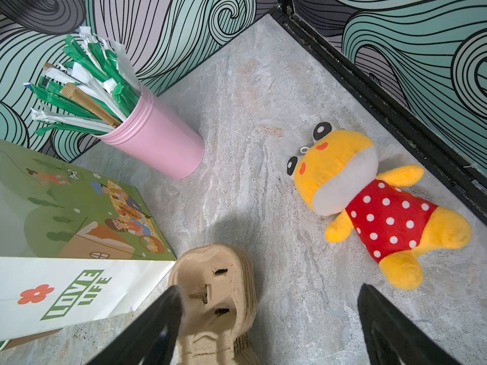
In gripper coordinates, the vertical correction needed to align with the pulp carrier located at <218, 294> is 17.1 cm down.
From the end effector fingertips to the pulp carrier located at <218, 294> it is 22.2 cm.
